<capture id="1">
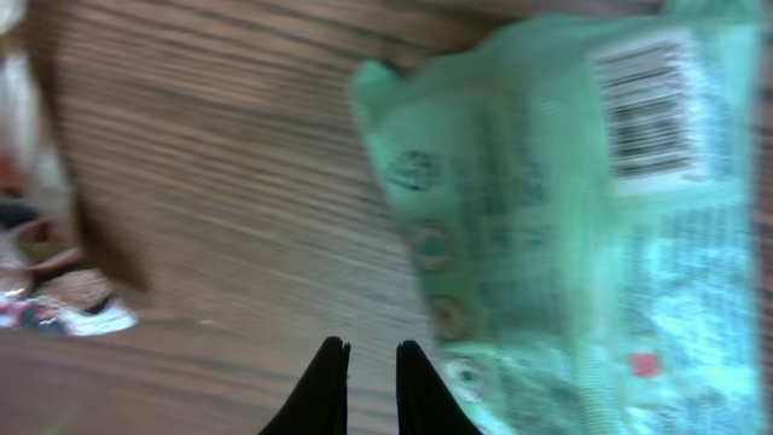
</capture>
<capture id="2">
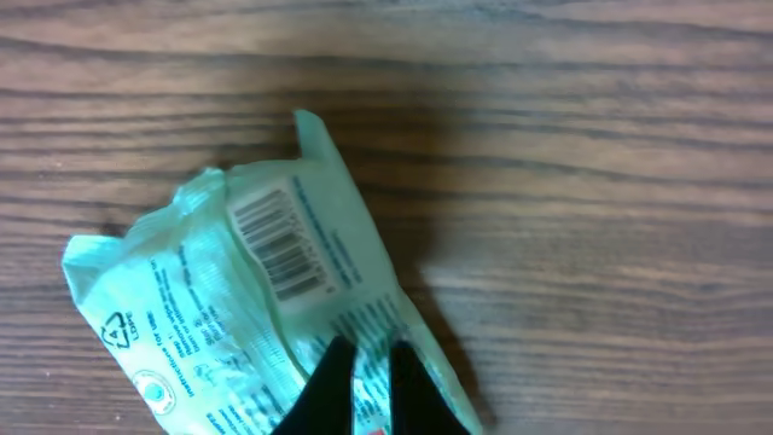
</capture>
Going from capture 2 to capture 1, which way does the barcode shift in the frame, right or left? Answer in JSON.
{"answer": "right"}

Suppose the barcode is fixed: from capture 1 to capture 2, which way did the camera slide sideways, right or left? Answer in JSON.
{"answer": "right"}

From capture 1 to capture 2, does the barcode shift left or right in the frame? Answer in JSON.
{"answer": "left"}

